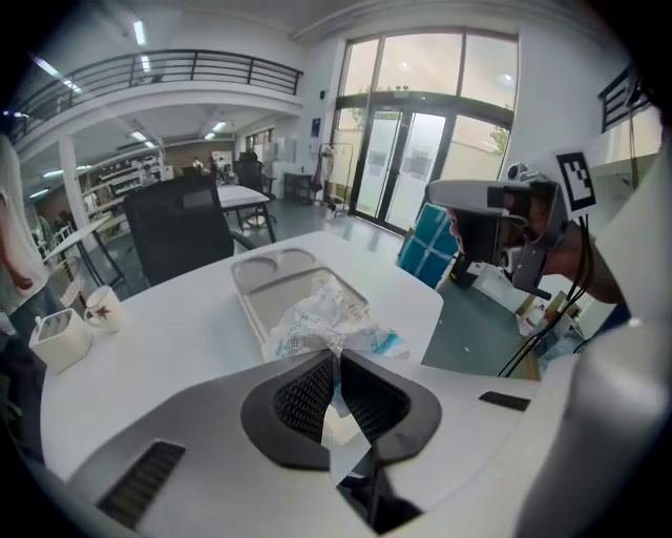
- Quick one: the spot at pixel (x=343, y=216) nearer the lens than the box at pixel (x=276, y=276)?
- no
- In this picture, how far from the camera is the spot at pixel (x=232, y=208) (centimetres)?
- 102.0 cm.
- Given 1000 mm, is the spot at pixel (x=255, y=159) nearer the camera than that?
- no
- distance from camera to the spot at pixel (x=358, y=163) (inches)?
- I'd estimate 119.5 in.
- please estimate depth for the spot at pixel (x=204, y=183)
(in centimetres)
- Close to 62.3 cm.
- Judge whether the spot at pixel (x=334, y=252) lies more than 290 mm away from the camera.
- yes
